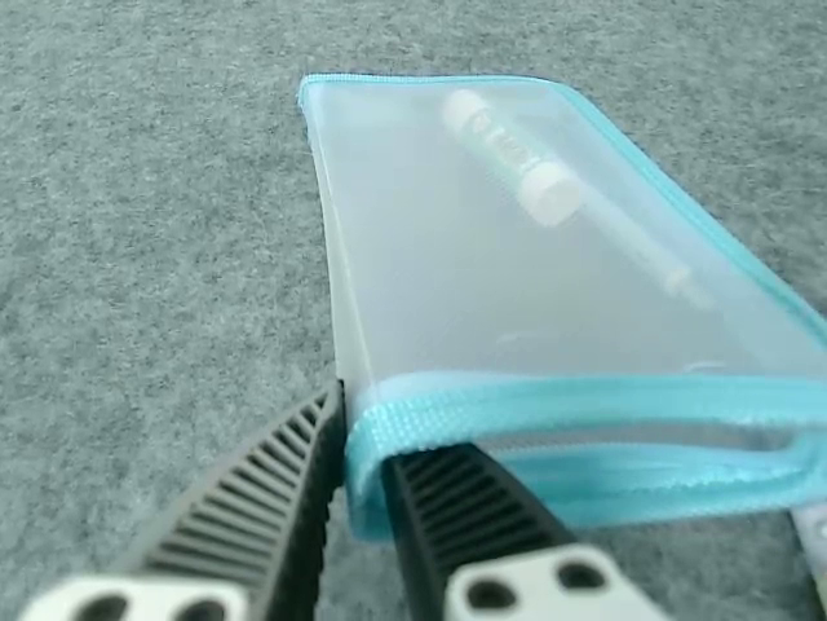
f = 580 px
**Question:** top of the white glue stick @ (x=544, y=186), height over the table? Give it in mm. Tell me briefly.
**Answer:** It reaches 23 mm.

